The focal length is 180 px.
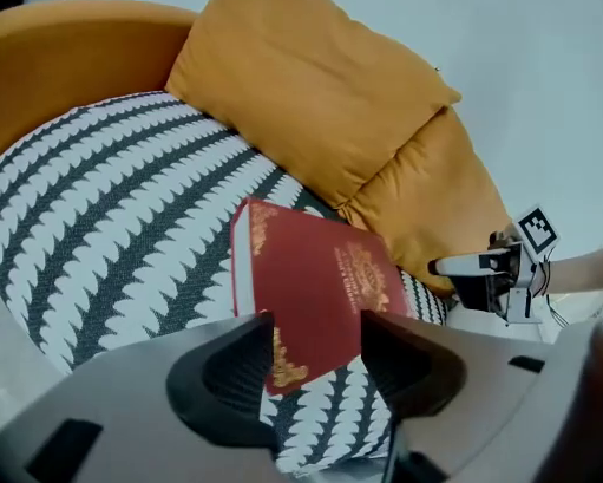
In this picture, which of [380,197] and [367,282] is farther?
[380,197]

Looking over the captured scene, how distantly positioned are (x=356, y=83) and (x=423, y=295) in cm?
53.3

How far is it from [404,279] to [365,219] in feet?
0.69

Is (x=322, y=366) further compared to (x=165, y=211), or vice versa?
(x=165, y=211)

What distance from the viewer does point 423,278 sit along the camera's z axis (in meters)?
0.47

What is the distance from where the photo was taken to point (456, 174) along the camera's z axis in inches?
11.22

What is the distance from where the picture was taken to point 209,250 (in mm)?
181

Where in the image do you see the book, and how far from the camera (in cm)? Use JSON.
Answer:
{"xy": [306, 276], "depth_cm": 17.4}

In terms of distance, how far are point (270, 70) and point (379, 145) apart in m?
0.21

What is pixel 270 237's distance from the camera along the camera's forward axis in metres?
0.17

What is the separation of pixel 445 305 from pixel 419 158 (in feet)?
1.72

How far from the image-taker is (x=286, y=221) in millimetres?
191

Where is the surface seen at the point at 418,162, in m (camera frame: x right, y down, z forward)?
(0.236, -0.159, 0.296)

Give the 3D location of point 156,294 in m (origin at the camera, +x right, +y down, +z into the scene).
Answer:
(-0.128, 0.048, 0.134)

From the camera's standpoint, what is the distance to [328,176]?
0.32 meters

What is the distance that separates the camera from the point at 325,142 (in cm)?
26.7

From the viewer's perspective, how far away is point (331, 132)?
253mm
